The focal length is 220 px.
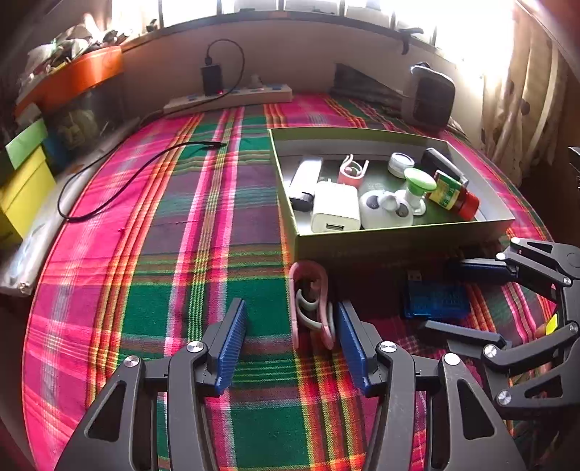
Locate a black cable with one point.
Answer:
(127,185)

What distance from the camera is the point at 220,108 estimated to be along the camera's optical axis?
14.02 inches

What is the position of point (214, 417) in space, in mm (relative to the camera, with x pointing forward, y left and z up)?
(86, 39, -89)

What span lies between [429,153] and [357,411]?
268 mm

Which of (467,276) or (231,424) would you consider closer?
(231,424)

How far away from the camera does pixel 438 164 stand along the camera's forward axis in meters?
0.205

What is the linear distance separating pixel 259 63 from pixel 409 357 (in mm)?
561

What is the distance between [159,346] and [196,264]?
61mm

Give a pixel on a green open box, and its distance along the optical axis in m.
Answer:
[399,237], 0.125 m

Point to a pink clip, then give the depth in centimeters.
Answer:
[352,170], 19.4 centimeters

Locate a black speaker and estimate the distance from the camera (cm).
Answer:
(429, 98), 29.1 cm

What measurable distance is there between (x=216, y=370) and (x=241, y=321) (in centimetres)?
4.0

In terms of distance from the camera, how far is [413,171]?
0.170 metres

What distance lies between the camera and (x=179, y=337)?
113mm

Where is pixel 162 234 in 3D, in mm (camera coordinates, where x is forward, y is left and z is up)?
(159, 102, 10)

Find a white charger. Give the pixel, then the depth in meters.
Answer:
(335, 212), 0.145 meters

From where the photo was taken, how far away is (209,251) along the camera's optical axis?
15.0 centimetres

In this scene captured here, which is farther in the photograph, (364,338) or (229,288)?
(229,288)

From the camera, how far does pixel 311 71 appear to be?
1.326 ft

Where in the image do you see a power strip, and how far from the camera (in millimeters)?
[232,96], 344 millimeters

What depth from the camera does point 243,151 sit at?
233mm

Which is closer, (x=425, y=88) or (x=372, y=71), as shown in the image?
(x=425, y=88)

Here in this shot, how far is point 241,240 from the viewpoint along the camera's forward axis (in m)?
0.157
